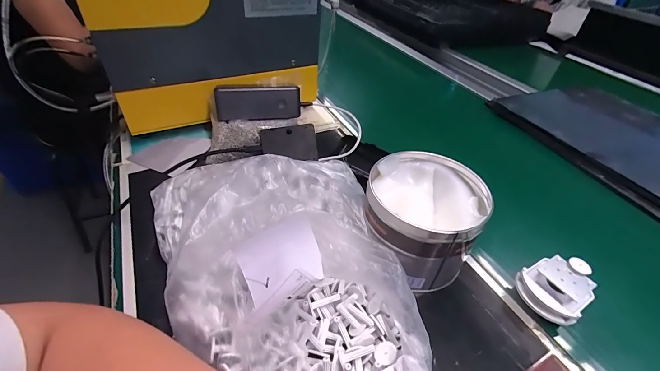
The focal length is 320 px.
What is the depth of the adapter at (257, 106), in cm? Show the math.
Edge pixels: (214, 103), (301, 103)
Actual size ≈ 13.5 cm
Apparent size = 301 - 214 = 87 px
Depth = focal length × actual size / apparent size = 320 × 13.5 / 87 = 49.7 cm
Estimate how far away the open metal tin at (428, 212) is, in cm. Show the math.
Edge pixels: (426, 151), (426, 292)
Actual size ≈ 16.4 cm
Apparent size = 292 - 151 = 141 px
Depth = focal length × actual size / apparent size = 320 × 16.4 / 141 = 37.2 cm
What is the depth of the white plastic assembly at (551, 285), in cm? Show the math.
Edge pixels: (515, 286), (597, 286)
Actual size ≈ 8.9 cm
Apparent size = 597 - 515 = 82 px
Depth = focal length × actual size / apparent size = 320 × 8.9 / 82 = 34.7 cm
